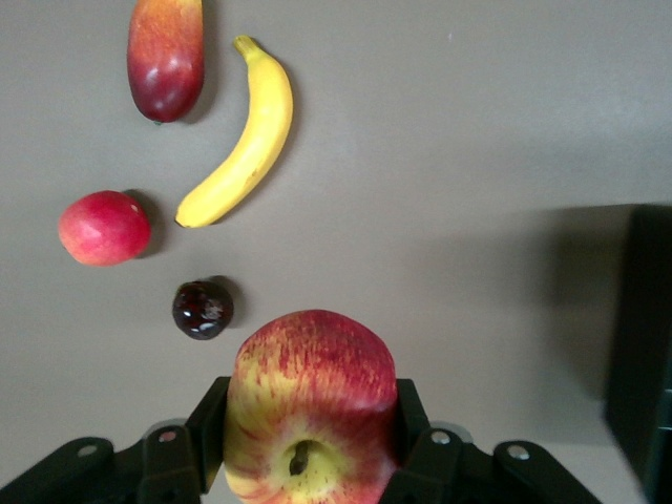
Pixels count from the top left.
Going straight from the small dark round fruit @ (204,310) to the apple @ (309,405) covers 30.4 cm.
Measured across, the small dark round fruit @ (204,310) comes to 5.9 cm.
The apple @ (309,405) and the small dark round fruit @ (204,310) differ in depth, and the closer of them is the apple.
